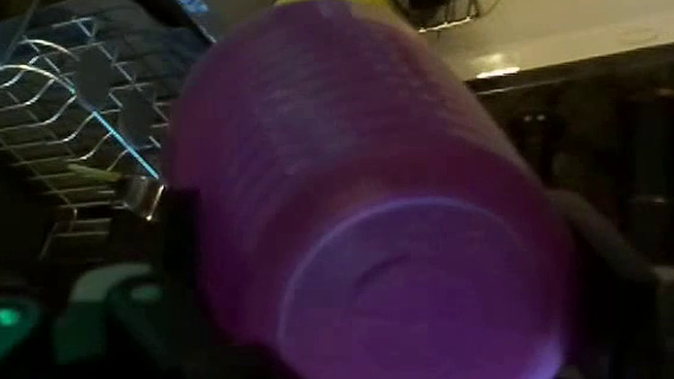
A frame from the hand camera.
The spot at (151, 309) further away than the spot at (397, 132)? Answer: no
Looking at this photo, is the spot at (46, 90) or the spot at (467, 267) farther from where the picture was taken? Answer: spot at (46, 90)
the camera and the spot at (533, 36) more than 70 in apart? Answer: no
